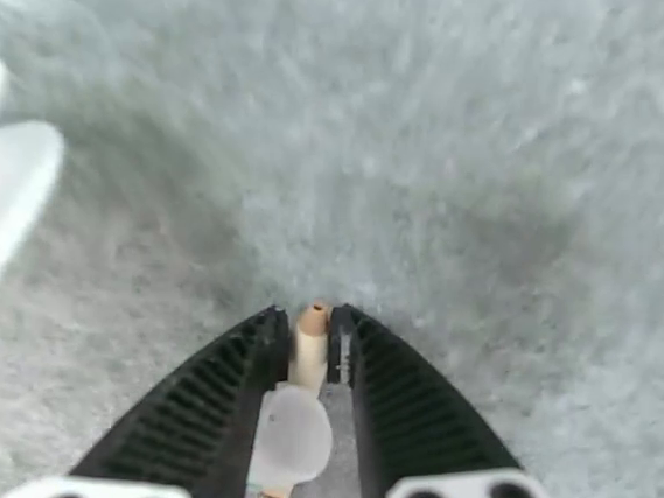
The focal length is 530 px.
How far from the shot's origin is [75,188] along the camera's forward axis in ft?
0.397

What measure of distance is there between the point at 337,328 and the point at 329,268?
0.015 metres

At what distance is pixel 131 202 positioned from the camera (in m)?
0.122

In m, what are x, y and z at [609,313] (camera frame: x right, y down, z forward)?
(0.068, 0.016, 0.131)

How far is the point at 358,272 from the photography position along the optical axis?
128 mm

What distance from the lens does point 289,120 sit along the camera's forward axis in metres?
0.112

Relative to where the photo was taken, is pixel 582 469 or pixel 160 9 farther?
pixel 582 469

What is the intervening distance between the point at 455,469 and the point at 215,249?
74 mm

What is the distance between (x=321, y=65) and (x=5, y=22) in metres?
0.063

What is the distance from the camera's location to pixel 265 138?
0.114 m

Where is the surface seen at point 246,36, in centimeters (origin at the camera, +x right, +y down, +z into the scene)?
(-1.7, -4.2, 10.4)

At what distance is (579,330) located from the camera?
13.4 cm

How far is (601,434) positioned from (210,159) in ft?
0.429

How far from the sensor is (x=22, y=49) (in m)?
0.107

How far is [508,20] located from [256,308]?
86 mm

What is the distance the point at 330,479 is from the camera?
165mm

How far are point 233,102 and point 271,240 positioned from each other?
3.3 centimetres

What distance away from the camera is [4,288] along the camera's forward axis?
135mm

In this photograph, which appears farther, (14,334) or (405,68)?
(14,334)

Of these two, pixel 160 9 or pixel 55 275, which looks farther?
pixel 55 275

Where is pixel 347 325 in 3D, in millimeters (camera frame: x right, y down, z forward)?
(4, 18, 125)
